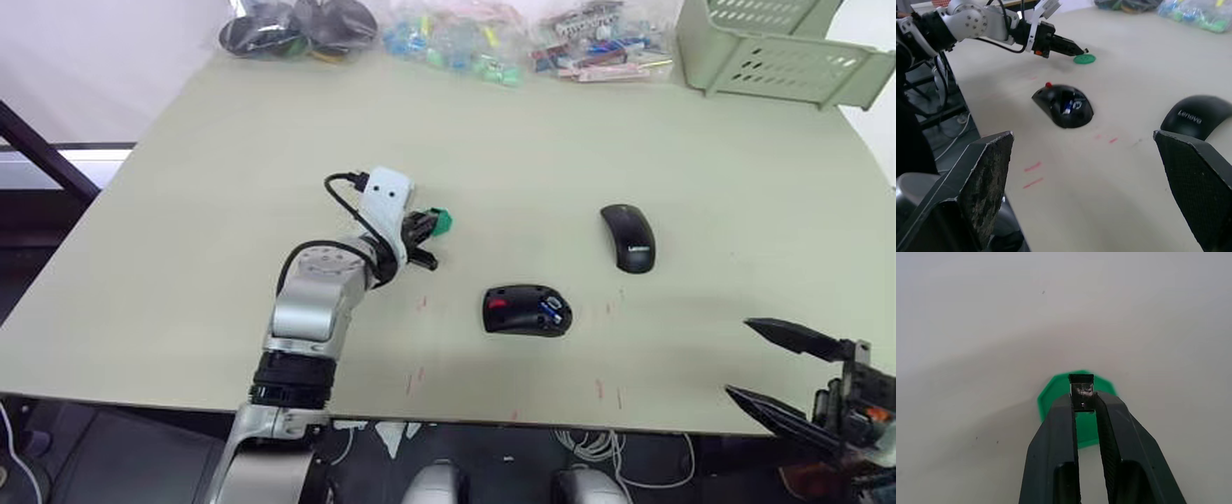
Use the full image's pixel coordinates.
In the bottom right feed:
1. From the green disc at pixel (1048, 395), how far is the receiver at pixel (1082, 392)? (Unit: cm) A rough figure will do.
3
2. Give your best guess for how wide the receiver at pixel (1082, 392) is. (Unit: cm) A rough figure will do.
1
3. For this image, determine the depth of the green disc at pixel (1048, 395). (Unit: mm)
120
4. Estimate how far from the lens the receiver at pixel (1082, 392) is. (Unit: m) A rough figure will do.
0.10
